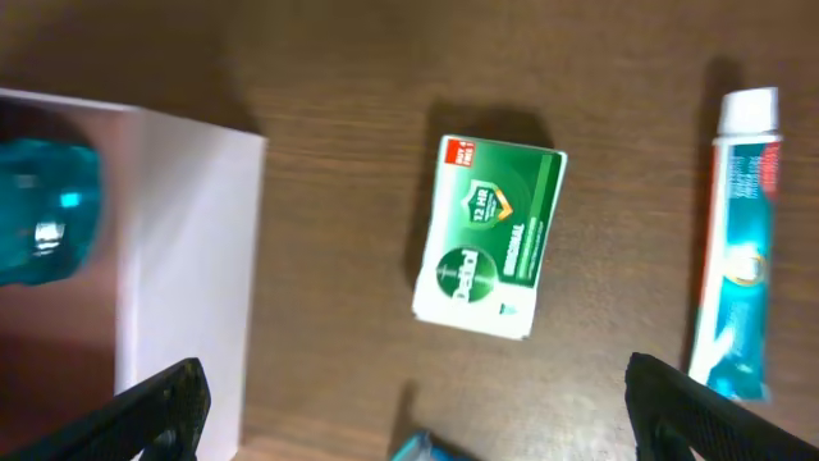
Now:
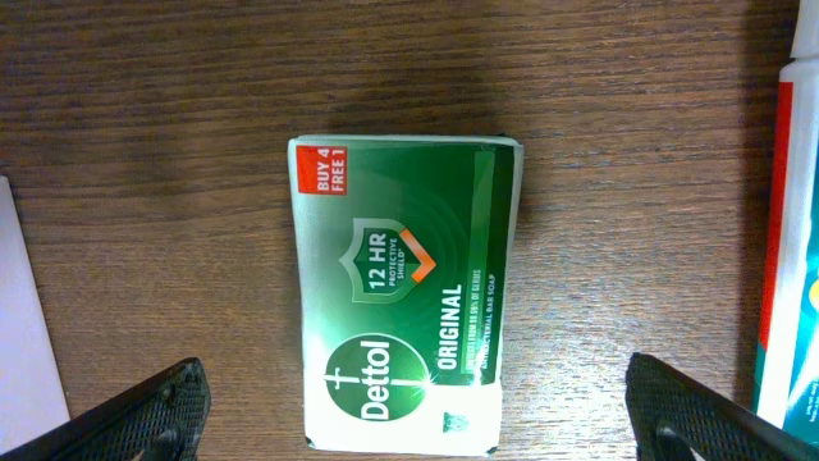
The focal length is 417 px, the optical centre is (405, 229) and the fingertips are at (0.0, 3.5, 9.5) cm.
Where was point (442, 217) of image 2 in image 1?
[519, 186]
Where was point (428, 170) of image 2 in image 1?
[516, 160]
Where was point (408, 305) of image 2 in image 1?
[493, 232]
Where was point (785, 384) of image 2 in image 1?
[710, 329]
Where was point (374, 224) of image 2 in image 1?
[482, 184]
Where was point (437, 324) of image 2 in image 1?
[506, 246]
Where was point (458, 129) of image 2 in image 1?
[534, 144]
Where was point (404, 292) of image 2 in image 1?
[492, 224]
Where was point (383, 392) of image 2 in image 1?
[468, 283]
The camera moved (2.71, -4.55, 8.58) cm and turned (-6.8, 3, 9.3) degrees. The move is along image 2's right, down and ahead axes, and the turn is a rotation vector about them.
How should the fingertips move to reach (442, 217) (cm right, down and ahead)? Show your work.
Same point in image 1: (519, 186)
Lens distortion: small
Corrected for the turn = (519, 186) rotated by (6.8, -3, -9.3) degrees = (486, 120)
Disparity in y = 120 - 217 = -97 px
Pixels from centre = 120 - 229 = -109 px
Depth = (focal length * move down - pixels from centre * move ahead) / disparity = (417 * (-4.55) - (-109) * 8.58) / (-97) = (-1897.35 - (-935.22)) / (-97) = -962.13 / (-97) = 9.9 cm
Right of the camera = (x - centre x) * depth / focal length = (442 - 405) * 9.9 / 417 = 0.9 cm
Down from the camera = (y - centre y) * depth / focal length = (217 - 229) * 9.9 / 417 = -0.3 cm
Offset = (right, down, depth) - fingertips = (0.9, -0.3, 9.9) - (0.0, 3.5, 9.5) = (0.9, -3.8, 0.4) cm
Would closing now pinch that exact spot? no
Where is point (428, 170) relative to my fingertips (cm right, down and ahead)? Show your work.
Same point in image 1: (516, 160)
Lens distortion: small
Corrected for the turn = (516, 160) rotated by (6.8, -3, -9.3) degrees = (479, 93)
Disparity in y = 93 - 170 = -77 px
Pixels from centre = 93 - 229 = -136 px
Depth = (focal length * move down - pixels from centre * move ahead) / disparity = (417 * (-4.55) - (-136) * 8.58) / (-77) = (-1897.35 - (-1166.88)) / (-77) = -730.47 / (-77) = 9.5 cm
Right of the camera = (x - centre x) * depth / focal length = (428 - 405) * 9.5 / 417 = 0.5 cm
Down from the camera = (y - centre y) * depth / focal length = (170 - 229) * 9.5 / 417 = -1.3 cm
Offset = (right, down, depth) - fingertips = (0.5, -1.3, 9.5) - (0.0, 3.5, 9.5) = (0.5, -4.8, 0.0) cm
Would closing now pinch that exact spot? no
